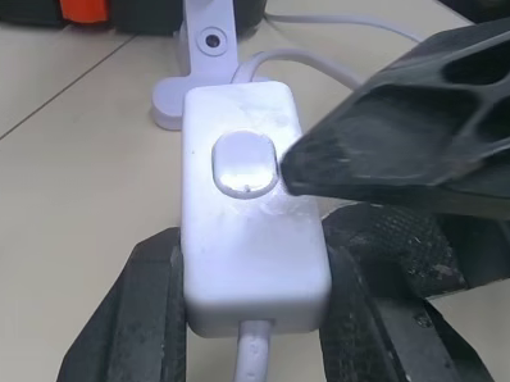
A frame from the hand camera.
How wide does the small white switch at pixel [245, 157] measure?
11 mm.
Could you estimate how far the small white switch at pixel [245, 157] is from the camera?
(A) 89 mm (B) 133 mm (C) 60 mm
(A)
